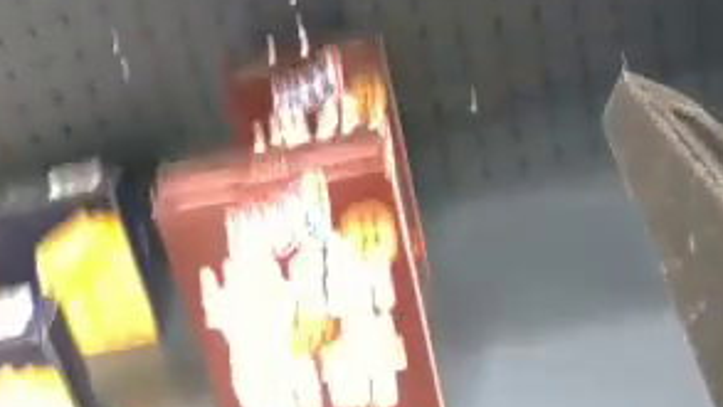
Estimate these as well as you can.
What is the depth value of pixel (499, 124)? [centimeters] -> 56.5 cm
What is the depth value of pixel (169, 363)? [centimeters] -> 45.9 cm
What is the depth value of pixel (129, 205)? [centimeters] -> 47.0 cm
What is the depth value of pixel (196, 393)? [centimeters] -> 43.1 cm
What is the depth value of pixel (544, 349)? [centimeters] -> 43.5 cm
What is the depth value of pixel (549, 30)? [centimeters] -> 54.4 cm
